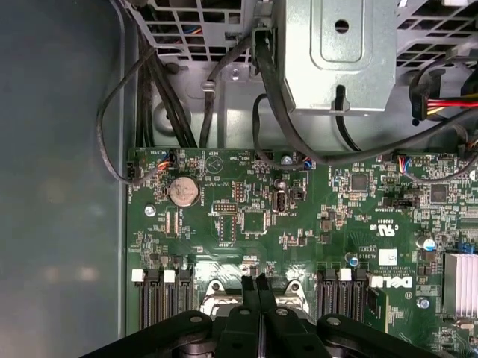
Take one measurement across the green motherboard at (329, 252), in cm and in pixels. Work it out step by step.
Real span ≈ 22.5 cm
Opposite edges: (127, 245), (444, 256)
Span in pixels = √((444 − 127)² + (256 − 245)²) = 317 px
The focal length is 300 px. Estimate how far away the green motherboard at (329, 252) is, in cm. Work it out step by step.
Depth = focal length × real span / span in pixels = 300 × 22.5 / 317 = 21.3 cm
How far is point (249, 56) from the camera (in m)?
0.200
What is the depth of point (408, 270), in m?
0.210
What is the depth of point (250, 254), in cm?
20.7
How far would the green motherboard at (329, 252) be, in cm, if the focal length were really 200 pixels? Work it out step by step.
Depth = focal length × real span / span in pixels = 200 × 22.5 / 317 = 14.2 cm
